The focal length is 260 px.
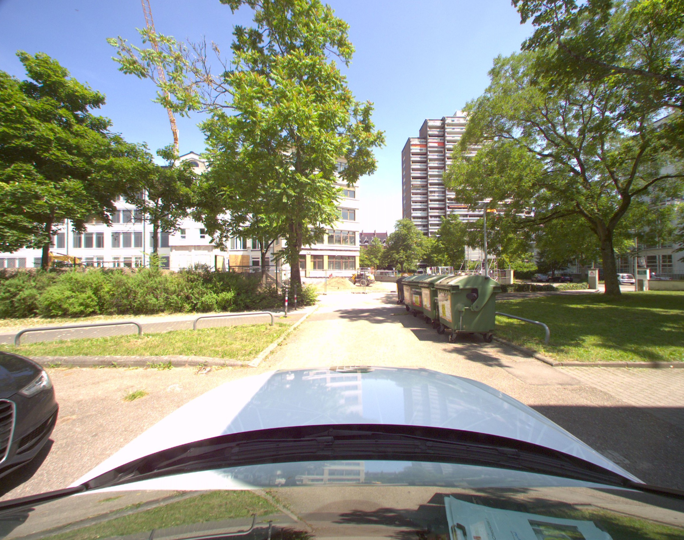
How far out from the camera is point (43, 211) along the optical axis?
8944 mm

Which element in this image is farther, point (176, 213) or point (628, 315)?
point (176, 213)

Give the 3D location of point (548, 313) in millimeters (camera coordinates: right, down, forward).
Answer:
(6616, 1442, 8389)

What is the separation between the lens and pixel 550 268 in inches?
1875

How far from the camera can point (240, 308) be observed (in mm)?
10722

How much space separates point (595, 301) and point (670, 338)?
28.3ft

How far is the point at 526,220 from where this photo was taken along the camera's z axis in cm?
1564

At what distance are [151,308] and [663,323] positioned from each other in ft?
51.1

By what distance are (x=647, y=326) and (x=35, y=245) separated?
1834cm

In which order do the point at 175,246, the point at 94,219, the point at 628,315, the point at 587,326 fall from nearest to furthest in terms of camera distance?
the point at 587,326, the point at 628,315, the point at 94,219, the point at 175,246

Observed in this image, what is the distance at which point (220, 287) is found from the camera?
10.6 metres

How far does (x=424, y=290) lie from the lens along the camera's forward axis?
7631 mm

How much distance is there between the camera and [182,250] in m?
40.2

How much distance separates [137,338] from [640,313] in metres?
14.1

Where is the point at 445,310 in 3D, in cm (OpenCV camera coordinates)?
(226, 94, 583)

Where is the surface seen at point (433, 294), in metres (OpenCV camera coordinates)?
(2.35, 0.70, 6.95)

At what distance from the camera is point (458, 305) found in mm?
5428

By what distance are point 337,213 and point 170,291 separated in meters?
7.23

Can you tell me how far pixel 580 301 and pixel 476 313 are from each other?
1022cm

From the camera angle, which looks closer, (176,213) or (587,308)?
(587,308)

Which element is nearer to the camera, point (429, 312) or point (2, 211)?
point (429, 312)

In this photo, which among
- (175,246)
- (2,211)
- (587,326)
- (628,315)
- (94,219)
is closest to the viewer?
(587,326)

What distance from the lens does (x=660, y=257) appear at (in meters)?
38.1
